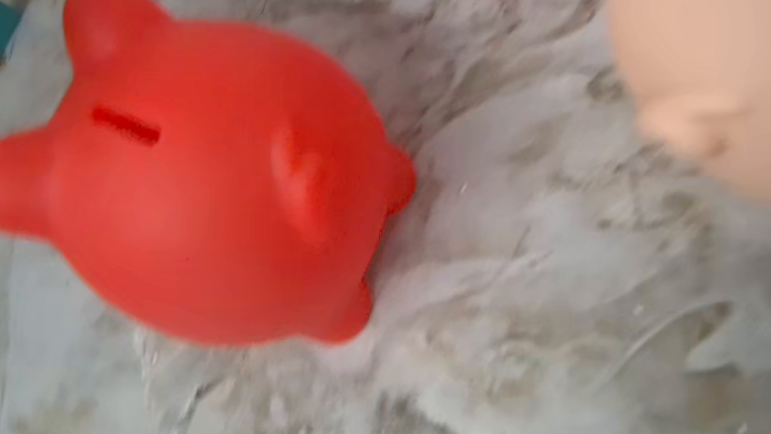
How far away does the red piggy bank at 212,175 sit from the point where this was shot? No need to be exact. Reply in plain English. 7 inches or so.
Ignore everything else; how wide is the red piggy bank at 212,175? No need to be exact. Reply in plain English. Just about 4 inches.
